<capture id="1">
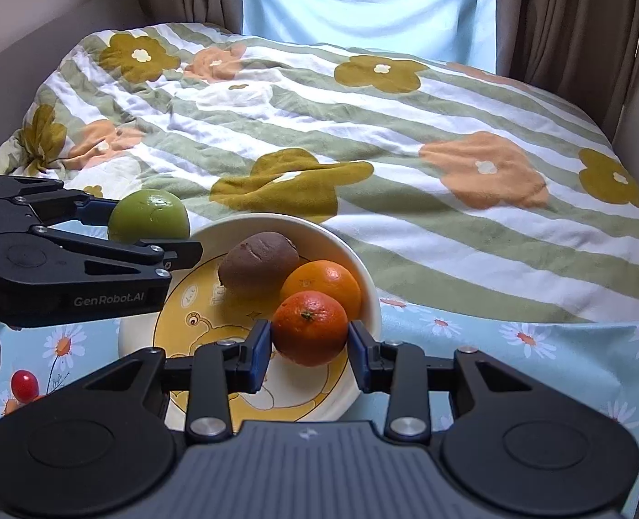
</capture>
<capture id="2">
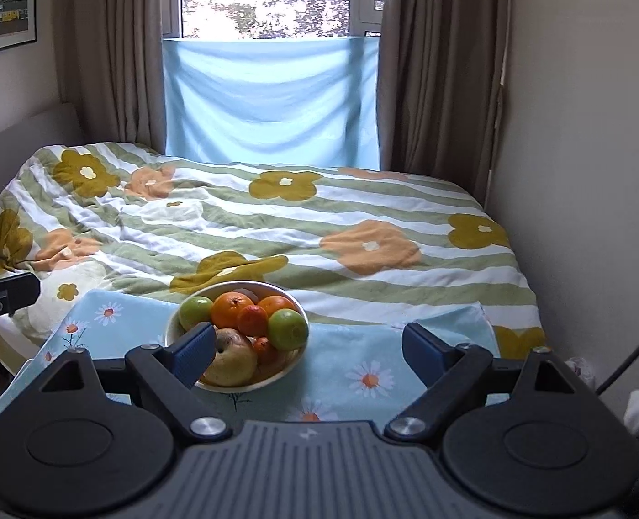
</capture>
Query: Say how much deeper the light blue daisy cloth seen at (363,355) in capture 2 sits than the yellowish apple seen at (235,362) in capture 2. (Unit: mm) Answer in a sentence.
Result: The light blue daisy cloth seen at (363,355) in capture 2 is more remote from the camera than the yellowish apple seen at (235,362) in capture 2 by 88 millimetres.
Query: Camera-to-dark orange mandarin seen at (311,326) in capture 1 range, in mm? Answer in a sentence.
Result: Measured from the camera, the dark orange mandarin seen at (311,326) in capture 1 is 132 millimetres away.
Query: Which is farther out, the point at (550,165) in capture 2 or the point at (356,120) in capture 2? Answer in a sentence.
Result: Seen from the camera, of the point at (550,165) in capture 2 and the point at (356,120) in capture 2 the further one is the point at (356,120) in capture 2.
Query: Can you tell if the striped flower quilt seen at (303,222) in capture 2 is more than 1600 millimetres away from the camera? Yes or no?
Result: No
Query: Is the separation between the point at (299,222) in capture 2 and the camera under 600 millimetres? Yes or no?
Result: No
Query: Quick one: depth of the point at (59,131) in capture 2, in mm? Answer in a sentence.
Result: Judging by eye, the point at (59,131) in capture 2 is 1233 millimetres from the camera.
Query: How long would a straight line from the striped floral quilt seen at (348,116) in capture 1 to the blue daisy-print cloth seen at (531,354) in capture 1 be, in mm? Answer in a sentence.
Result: In the real scene, the striped floral quilt seen at (348,116) in capture 1 and the blue daisy-print cloth seen at (531,354) in capture 1 are separated by 670 millimetres, point to point.
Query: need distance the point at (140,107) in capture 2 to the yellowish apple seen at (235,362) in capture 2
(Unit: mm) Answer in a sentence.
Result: The segment joining the point at (140,107) in capture 2 and the yellowish apple seen at (235,362) in capture 2 has a length of 1585 millimetres.
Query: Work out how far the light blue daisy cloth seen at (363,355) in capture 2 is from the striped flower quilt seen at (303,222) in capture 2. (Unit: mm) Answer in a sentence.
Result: The estimated distance from the striped flower quilt seen at (303,222) in capture 2 to the light blue daisy cloth seen at (363,355) in capture 2 is 666 millimetres.
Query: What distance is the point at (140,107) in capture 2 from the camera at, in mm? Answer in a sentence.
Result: The point at (140,107) in capture 2 is at a depth of 1414 millimetres.
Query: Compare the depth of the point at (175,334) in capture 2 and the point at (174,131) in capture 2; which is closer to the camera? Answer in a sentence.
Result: Comparing the point at (175,334) in capture 2 and the point at (174,131) in capture 2, the smaller distance from the camera belongs to the point at (175,334) in capture 2.
